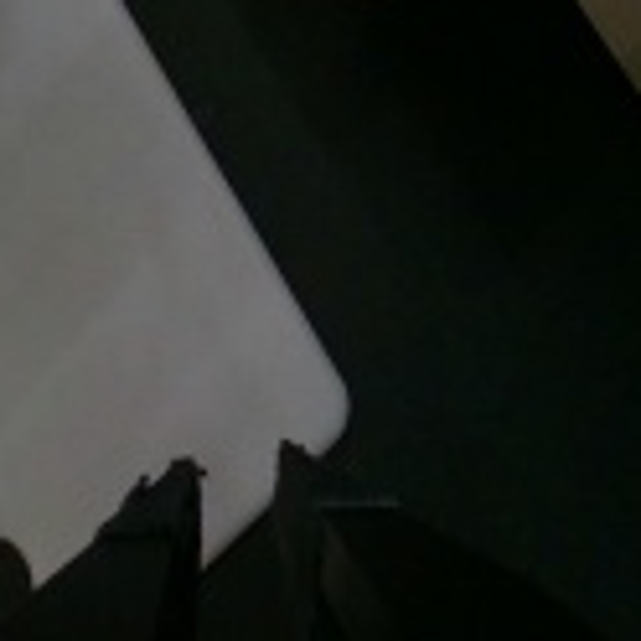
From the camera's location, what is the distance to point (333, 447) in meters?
0.229

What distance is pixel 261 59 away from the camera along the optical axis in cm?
24.0

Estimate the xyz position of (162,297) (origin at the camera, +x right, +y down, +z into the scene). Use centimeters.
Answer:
(-4.6, -0.5, 23.4)

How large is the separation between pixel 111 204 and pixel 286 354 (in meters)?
0.062

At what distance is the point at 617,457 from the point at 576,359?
0.072 feet

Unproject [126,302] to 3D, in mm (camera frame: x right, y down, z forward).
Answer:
(-57, -4, 234)

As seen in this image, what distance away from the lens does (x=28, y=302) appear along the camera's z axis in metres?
0.235

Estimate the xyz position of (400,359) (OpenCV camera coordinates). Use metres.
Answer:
(0.021, 0.008, 0.231)

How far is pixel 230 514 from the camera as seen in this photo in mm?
228

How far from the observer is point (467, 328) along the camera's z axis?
23.1 centimetres

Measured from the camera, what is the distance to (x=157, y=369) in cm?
23.2

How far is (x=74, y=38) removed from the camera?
242 mm

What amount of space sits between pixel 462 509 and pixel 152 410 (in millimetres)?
89

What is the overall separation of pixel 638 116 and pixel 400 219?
2.56 inches

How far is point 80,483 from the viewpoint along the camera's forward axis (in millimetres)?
230

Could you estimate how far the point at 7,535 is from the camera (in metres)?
0.229

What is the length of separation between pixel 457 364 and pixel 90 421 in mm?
105
